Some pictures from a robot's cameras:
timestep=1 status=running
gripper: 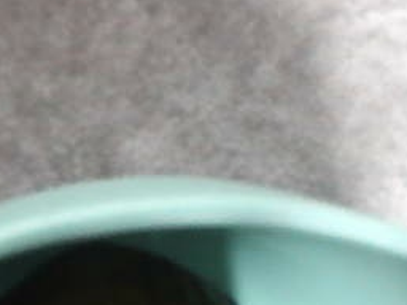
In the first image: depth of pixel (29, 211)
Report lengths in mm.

The camera is 115 mm from pixel (29, 211).

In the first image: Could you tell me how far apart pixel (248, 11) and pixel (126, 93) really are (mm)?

Approximately 24 mm.

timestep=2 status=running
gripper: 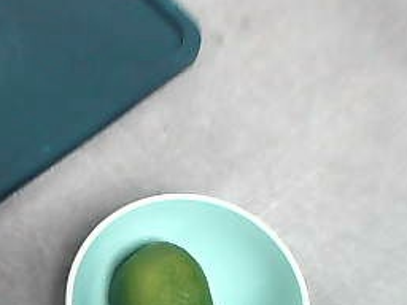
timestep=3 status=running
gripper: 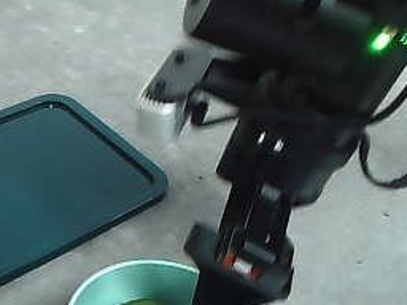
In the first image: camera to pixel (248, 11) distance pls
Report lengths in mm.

Close to 126 mm.

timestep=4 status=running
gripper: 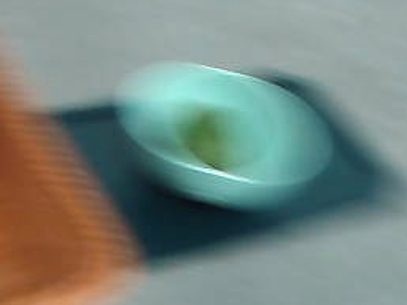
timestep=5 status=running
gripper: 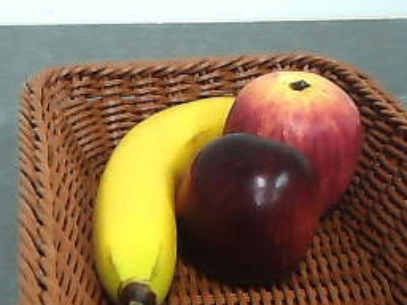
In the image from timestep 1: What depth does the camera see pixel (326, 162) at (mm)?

Roughly 135 mm from the viewpoint.

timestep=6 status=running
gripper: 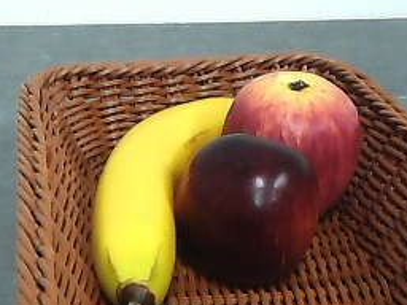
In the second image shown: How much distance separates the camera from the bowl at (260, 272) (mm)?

382 mm, roughly.

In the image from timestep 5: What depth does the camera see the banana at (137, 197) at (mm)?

Its depth is about 317 mm.

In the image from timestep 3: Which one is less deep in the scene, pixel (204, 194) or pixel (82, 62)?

Pixel (204, 194), by the look of it.

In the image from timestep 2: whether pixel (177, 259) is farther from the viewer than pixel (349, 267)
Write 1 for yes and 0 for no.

0

